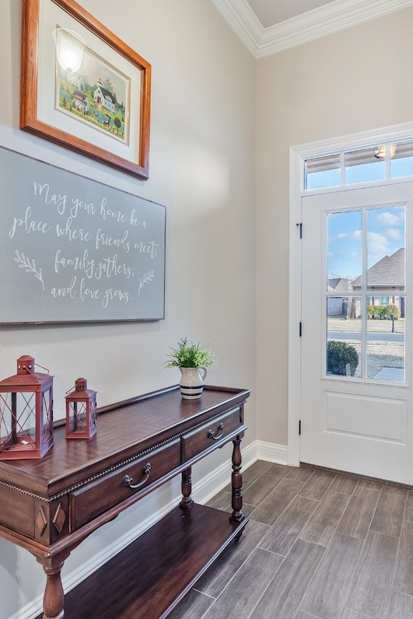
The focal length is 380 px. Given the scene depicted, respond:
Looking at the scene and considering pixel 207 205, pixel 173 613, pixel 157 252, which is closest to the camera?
pixel 173 613

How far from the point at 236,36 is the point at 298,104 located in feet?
2.15

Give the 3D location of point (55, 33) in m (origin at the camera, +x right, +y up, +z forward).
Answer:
(-0.56, 1.03, 1.45)

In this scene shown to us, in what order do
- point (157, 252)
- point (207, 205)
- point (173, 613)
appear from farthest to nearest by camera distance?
point (207, 205) → point (157, 252) → point (173, 613)

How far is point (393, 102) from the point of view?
2528 mm

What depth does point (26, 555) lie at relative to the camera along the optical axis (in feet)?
4.51

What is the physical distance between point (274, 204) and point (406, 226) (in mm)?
977

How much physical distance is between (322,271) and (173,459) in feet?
6.11

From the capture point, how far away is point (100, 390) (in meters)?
1.67

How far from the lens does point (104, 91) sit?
1.68 meters

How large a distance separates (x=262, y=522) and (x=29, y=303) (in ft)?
5.60

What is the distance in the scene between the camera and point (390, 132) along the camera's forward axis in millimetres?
2528

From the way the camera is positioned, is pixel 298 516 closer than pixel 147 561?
No

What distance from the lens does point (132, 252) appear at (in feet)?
5.92

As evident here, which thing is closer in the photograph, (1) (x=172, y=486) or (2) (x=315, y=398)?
(1) (x=172, y=486)

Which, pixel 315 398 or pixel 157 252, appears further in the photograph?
pixel 315 398

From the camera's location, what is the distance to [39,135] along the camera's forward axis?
4.63ft

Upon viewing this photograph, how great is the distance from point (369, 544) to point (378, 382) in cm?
104

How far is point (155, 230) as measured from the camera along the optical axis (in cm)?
194

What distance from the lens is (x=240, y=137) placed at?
9.34 feet

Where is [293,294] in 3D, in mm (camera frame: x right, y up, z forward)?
(670, 115, 2866)

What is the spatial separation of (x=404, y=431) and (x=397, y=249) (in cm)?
124

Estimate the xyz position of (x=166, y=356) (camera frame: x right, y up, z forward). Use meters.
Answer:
(-0.21, -0.26, 2.06)
